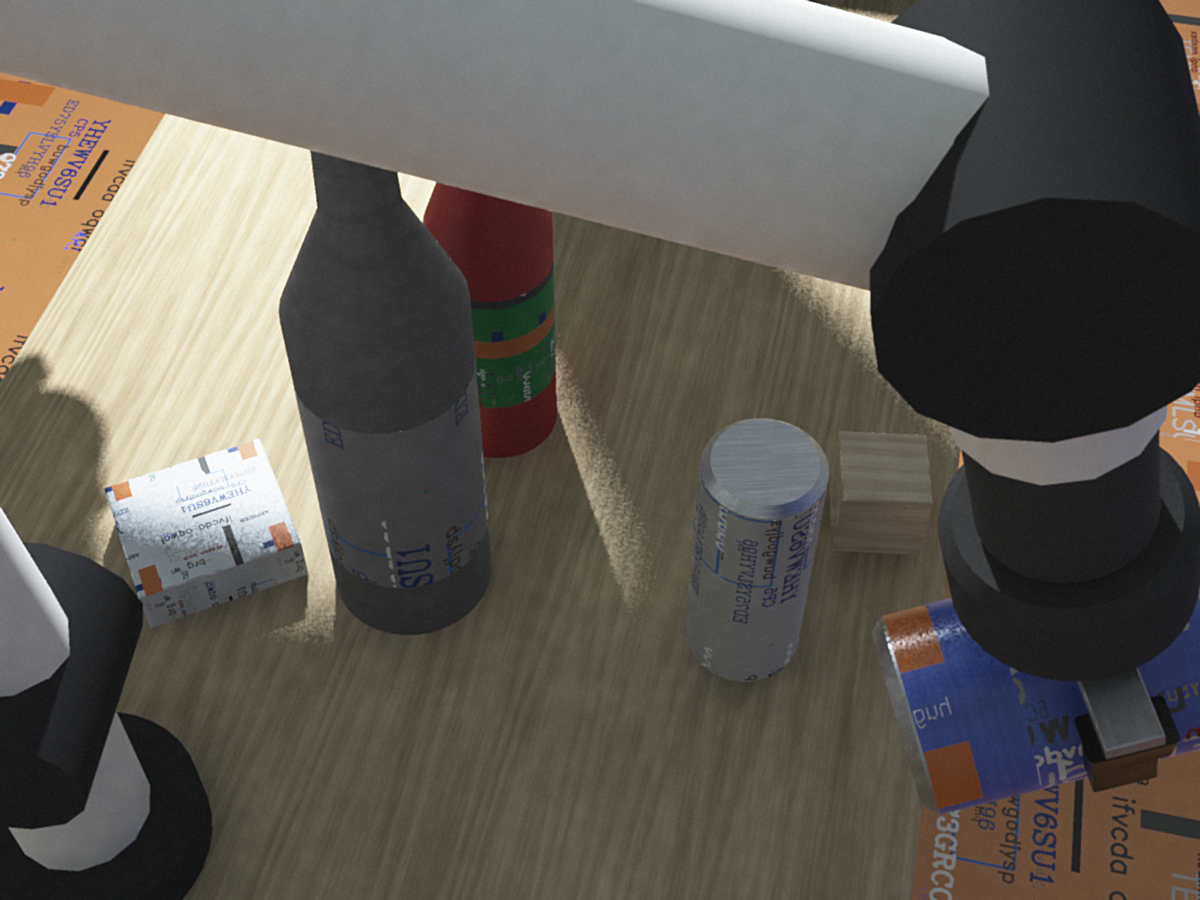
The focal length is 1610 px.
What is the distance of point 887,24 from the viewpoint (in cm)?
34.2

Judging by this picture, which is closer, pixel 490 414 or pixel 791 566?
pixel 791 566

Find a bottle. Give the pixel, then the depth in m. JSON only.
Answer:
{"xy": [388, 403], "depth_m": 0.633}

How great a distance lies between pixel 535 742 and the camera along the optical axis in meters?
0.727

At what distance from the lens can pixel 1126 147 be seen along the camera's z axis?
12.26 inches

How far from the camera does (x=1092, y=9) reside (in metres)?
0.339

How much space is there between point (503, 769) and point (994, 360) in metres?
0.433

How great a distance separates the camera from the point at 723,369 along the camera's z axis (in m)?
0.870

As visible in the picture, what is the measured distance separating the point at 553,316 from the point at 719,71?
0.467 metres

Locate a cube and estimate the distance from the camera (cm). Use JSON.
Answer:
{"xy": [879, 493], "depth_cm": 76.4}

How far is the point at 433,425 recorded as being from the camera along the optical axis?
654 mm

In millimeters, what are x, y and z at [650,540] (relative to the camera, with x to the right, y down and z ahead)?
(25, 45, 798)

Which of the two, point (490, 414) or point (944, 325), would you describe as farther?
point (490, 414)

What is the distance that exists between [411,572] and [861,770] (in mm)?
220

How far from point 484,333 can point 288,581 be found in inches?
6.10

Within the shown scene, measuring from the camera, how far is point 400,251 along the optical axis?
0.602m

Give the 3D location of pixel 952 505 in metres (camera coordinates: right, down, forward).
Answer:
(0.101, 0.016, 0.460)

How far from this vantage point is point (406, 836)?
69.8cm

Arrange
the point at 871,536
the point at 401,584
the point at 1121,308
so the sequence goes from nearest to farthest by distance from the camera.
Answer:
the point at 1121,308, the point at 401,584, the point at 871,536
